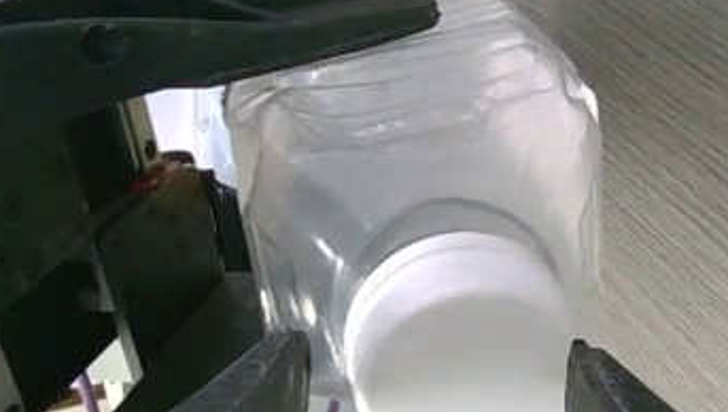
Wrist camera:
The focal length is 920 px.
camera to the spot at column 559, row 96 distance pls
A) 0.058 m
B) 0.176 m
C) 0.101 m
B)

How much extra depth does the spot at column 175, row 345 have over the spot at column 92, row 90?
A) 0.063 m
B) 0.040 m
A)

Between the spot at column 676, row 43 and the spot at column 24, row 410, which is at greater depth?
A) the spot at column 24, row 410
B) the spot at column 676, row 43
B)

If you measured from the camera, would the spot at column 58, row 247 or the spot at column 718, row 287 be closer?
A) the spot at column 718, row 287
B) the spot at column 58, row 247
B)

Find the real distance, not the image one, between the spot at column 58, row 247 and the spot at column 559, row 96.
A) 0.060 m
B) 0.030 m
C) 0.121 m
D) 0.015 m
C)

